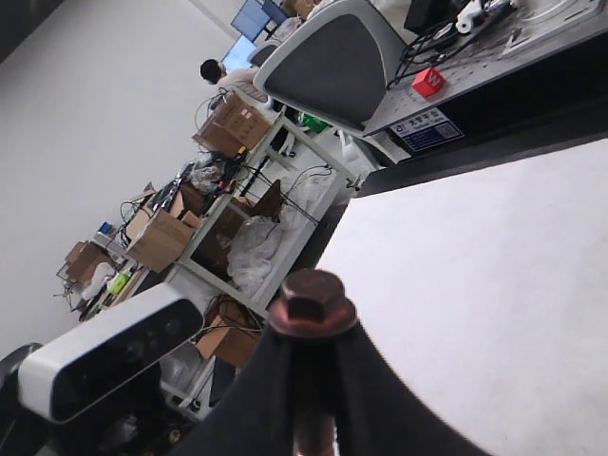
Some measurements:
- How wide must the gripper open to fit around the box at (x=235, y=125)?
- 0.235 metres
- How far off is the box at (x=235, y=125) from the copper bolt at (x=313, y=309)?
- 2.094 metres
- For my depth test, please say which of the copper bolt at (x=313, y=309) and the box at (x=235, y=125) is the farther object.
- The box
